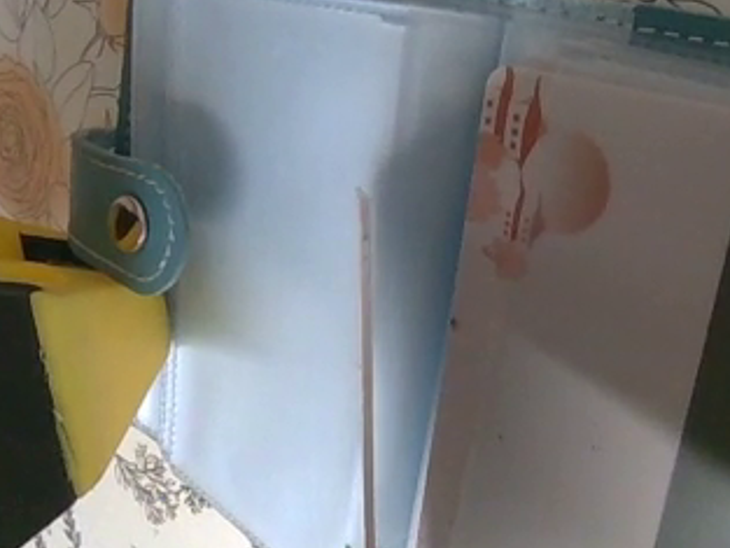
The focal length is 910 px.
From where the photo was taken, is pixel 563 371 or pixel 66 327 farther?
pixel 66 327

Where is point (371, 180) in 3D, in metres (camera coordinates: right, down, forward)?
(0.001, -0.013, 0.126)

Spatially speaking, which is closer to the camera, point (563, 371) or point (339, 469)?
point (563, 371)

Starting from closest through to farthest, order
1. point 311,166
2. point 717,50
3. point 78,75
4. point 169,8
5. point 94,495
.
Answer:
1. point 717,50
2. point 311,166
3. point 169,8
4. point 78,75
5. point 94,495

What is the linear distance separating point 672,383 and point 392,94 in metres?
0.051

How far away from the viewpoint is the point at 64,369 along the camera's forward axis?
0.141m

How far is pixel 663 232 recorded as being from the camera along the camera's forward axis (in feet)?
0.321

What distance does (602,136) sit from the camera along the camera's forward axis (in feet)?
0.332

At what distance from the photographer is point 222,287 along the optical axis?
0.156 meters

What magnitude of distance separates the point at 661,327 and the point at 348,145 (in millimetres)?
50

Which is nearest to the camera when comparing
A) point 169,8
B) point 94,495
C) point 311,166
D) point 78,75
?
point 311,166

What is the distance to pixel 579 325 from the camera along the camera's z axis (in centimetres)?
10.7

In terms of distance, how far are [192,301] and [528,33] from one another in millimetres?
79

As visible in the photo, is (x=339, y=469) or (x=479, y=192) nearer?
(x=479, y=192)

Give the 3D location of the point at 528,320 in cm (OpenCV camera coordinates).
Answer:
(2.0, 0.6, 11.2)

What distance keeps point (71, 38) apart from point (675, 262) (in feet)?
0.478

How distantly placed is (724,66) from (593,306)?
32mm

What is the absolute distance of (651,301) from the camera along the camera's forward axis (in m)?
0.101

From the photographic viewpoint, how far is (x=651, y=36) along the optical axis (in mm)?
112

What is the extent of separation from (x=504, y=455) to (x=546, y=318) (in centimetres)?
2.0

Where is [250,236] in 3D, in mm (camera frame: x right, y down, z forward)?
(-19, -6, 147)

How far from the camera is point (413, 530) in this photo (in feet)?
0.444

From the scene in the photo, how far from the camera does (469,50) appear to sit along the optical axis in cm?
11.9
